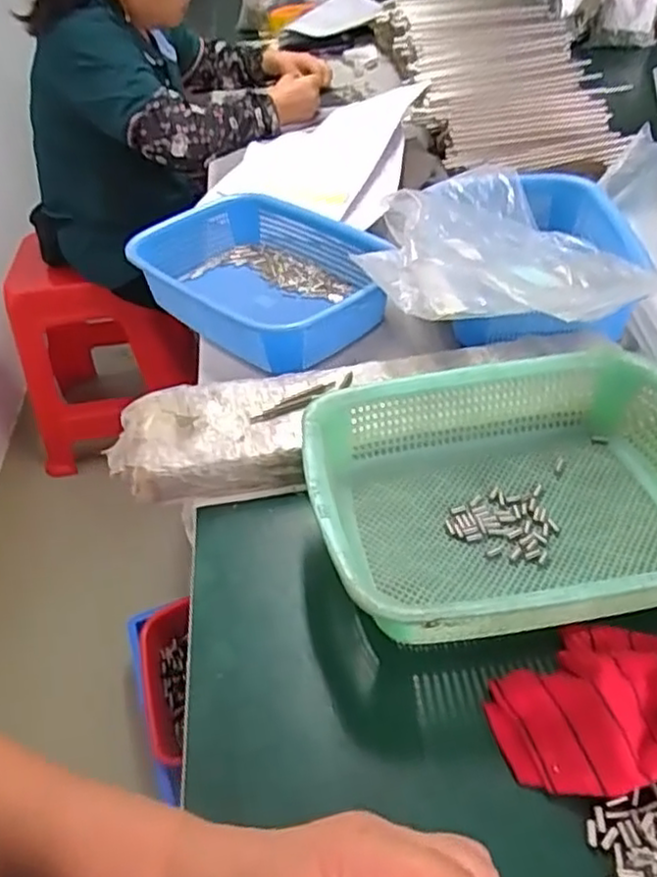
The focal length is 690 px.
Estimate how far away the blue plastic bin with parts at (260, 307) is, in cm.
77.4
